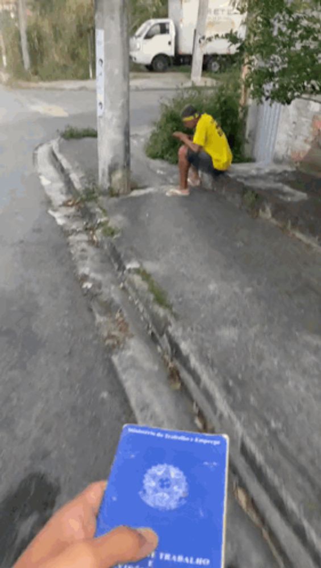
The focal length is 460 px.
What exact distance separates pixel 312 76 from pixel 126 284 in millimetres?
2361

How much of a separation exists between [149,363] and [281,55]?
285 centimetres

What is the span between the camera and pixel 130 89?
650 inches

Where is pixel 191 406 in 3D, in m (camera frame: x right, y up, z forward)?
(0.20, -0.77, 2.88)

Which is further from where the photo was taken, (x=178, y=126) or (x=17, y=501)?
(x=178, y=126)

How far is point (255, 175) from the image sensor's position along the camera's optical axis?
6230mm

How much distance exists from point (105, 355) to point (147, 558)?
2308 millimetres

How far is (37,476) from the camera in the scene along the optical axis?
2426mm

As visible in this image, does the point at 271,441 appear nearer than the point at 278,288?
Yes

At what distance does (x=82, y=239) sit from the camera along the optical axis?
5.21 m

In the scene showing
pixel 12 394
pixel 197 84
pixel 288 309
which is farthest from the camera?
pixel 197 84

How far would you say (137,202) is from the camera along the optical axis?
18.9 feet

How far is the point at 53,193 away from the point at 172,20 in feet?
57.7

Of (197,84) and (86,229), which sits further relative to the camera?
(197,84)

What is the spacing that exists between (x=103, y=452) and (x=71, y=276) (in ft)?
7.30

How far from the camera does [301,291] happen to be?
12.5ft

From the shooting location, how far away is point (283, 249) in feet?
15.0

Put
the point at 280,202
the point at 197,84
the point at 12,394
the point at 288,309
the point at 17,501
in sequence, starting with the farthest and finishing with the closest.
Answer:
the point at 197,84 > the point at 280,202 > the point at 288,309 > the point at 12,394 > the point at 17,501

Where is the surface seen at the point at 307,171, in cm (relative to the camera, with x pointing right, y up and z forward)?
(203, 155, 634)

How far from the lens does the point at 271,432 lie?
2459 millimetres

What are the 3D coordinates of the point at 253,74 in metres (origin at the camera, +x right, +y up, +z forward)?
(0.85, 1.93, 4.20)

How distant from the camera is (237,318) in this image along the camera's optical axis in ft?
11.3

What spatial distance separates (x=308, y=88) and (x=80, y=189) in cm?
322
